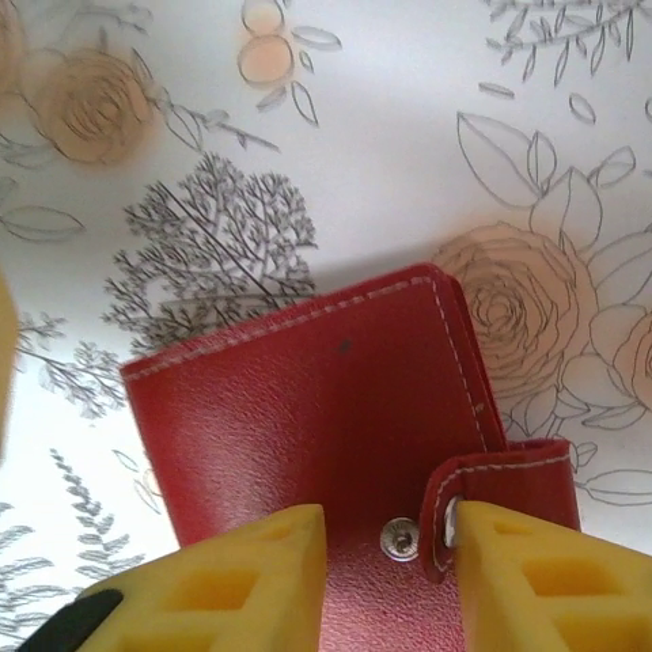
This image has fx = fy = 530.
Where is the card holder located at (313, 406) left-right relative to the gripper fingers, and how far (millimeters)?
With respect to the gripper tips, the lateral displacement of the card holder located at (313, 406) is 14 millimeters left.

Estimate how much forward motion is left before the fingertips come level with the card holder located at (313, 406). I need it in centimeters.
Measured along the approach axis, the fingertips are short of the card holder located at (313, 406) by 1.4 centimeters.

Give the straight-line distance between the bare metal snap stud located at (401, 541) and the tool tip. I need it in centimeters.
The bare metal snap stud located at (401, 541) lies roughly 0.8 centimeters from the fingertips.

